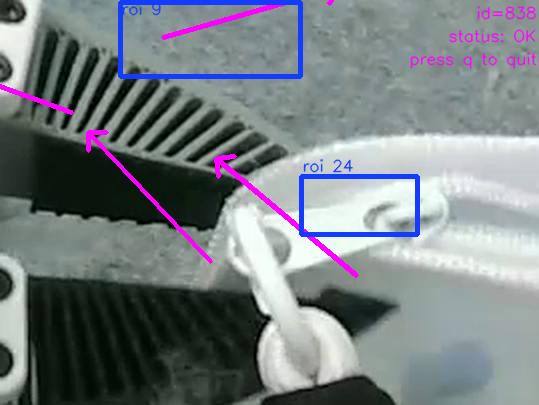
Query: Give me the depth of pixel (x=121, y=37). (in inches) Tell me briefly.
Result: In camera coordinates, pixel (x=121, y=37) has a depth of 15.7 inches.
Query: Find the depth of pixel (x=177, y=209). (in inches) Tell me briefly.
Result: Relative to the camera, pixel (x=177, y=209) sits at a depth of 7.1 inches.
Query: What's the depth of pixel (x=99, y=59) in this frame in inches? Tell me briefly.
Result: From the lens, pixel (x=99, y=59) is about 6.9 inches away.
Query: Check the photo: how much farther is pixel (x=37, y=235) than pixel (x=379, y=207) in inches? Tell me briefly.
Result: Compared with pixel (x=379, y=207), pixel (x=37, y=235) is farther from the lens by 7.1 inches.
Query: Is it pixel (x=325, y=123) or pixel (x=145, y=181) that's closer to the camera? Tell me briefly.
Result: The nearer to the camera, of pixel (x=325, y=123) and pixel (x=145, y=181), is pixel (x=145, y=181).
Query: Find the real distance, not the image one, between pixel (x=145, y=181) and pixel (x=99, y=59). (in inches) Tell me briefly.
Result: Measured point to point, pixel (x=145, y=181) and pixel (x=99, y=59) are 0.9 inches apart.
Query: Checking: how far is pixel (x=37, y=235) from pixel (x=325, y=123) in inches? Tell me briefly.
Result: The straight-line distance between pixel (x=37, y=235) and pixel (x=325, y=123) is 5.0 inches.
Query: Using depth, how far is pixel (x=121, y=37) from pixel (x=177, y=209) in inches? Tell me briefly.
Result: In the real scene, pixel (x=121, y=37) and pixel (x=177, y=209) are separated by 9.2 inches, point to point.
